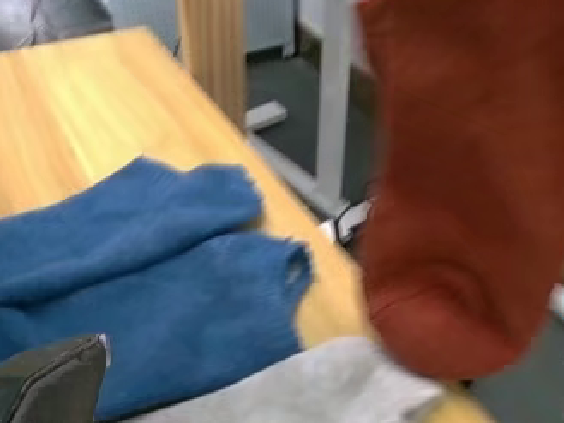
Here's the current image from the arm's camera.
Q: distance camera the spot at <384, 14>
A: 0.245 m, roughly.
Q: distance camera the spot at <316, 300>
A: 0.329 m, roughly.
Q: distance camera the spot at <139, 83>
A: 0.511 m, roughly.
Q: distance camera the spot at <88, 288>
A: 0.331 m, roughly.
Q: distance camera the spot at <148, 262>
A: 0.348 m, roughly.
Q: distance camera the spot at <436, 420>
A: 0.271 m, roughly.
